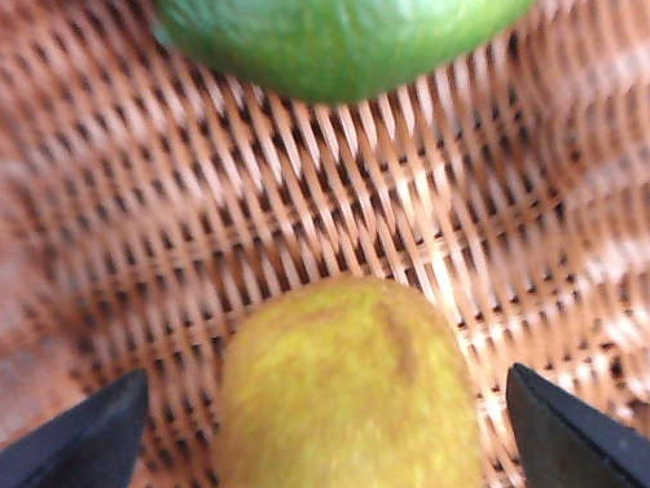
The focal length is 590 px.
* **additional distance pixel (492, 357) beyond the green fruit @ (352, 3) (centimetres):** 5.5
* **the yellow-orange fruit @ (346, 417)-pixel (7, 386) closer to camera:** yellow-orange fruit @ (346, 417)
* **pixel (541, 334) compared to pixel (550, 457), nearer:** pixel (550, 457)
